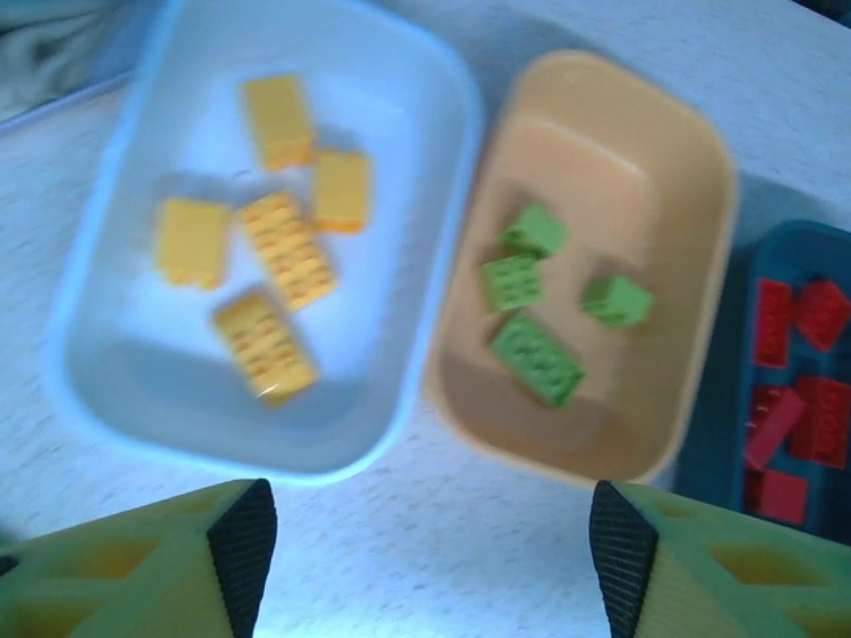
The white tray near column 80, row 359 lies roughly 7.8 in from the fingertips.
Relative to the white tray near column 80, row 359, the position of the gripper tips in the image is lower.
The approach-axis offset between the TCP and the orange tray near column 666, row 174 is 11.9 in.
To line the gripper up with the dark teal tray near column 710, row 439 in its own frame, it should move 7.2 in right and 6.0 in down.
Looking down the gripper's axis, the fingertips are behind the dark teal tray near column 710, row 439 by 7.9 in.
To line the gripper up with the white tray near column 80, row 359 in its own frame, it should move 6.0 in left and 1.7 in down.
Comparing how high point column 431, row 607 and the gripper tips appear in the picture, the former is lower.
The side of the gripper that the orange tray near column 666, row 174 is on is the right.
